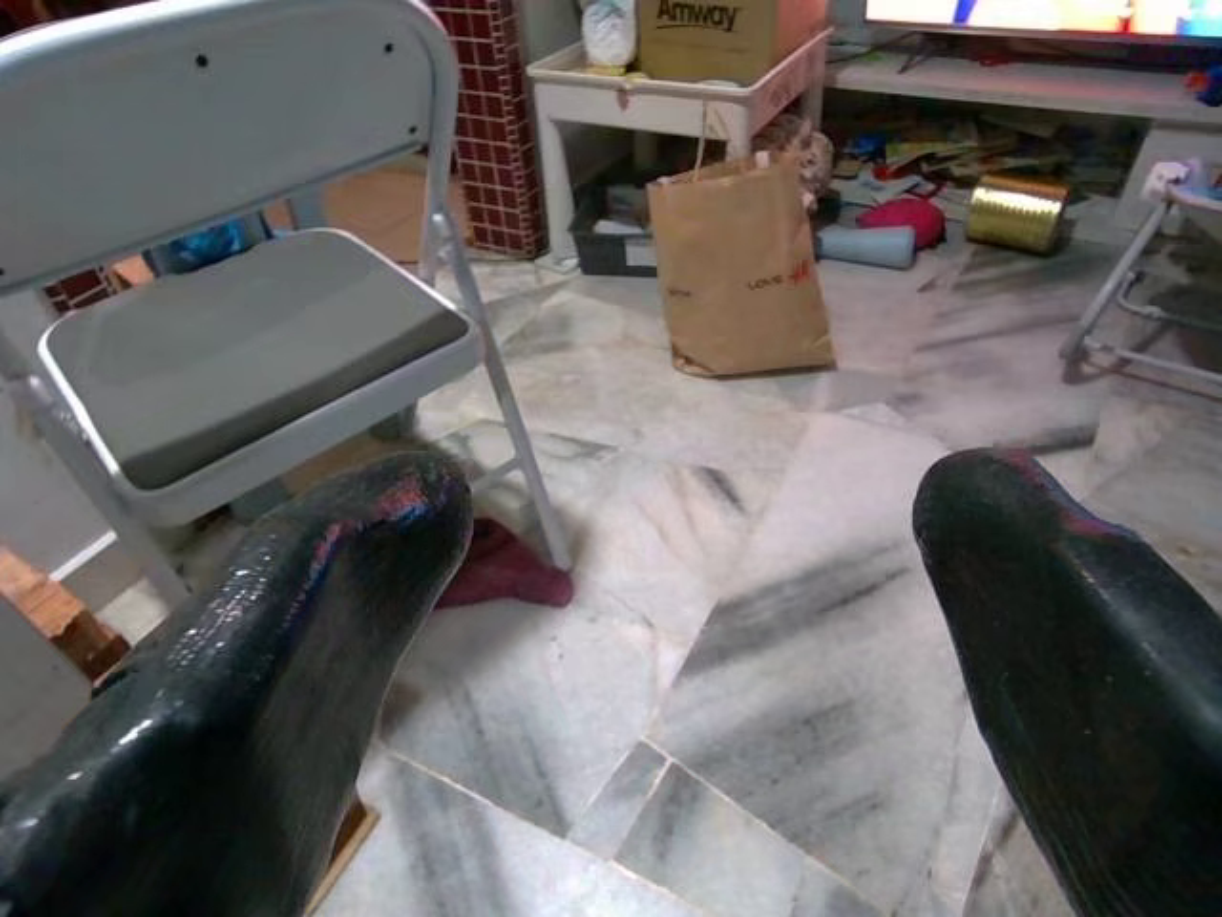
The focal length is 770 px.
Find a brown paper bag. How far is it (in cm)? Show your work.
Position in the image: (715, 295)
Edges: (659, 284), (811, 255)
Apparent size = √((811 − 659)² + (284 − 255)²) = 155 px
True size ≈ 24.4 cm
Distance = focal length × true size ÷ apparent size = 770 × 24.4 ÷ 155 = 121.2 cm
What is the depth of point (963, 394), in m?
1.23
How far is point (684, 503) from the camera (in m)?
1.10
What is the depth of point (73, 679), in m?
0.61
